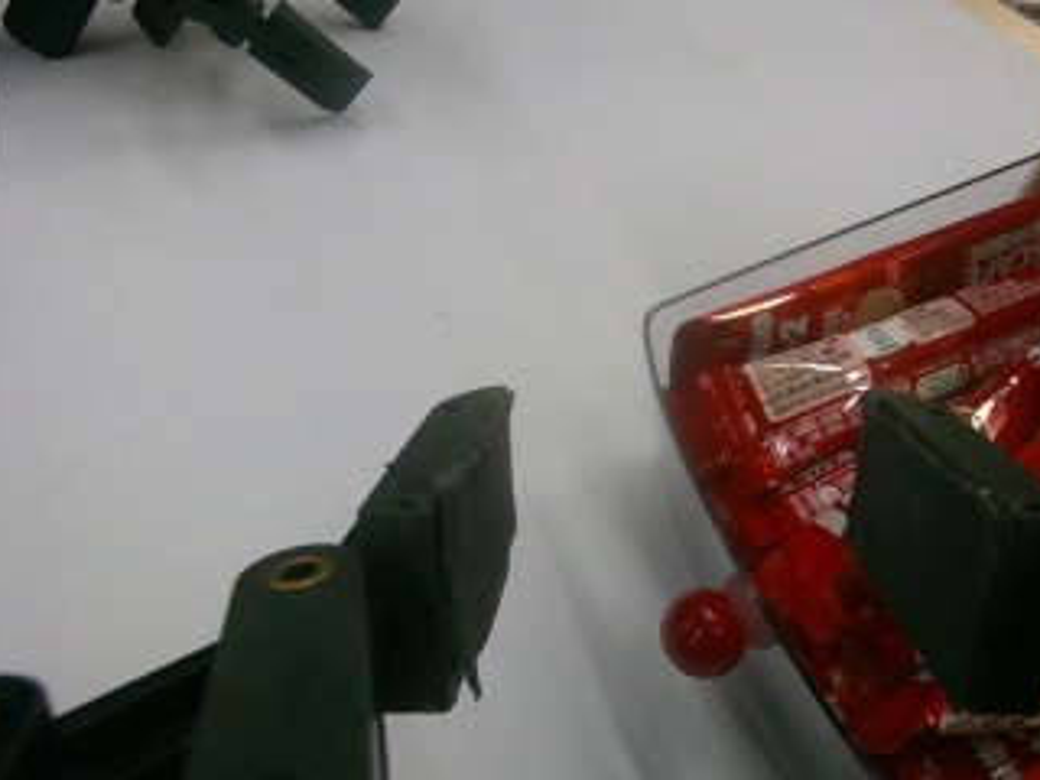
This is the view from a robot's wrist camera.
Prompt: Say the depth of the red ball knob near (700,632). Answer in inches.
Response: Estimated at 5.3 inches.

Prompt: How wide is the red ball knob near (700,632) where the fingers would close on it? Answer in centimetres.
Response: Just about 1.5 centimetres.

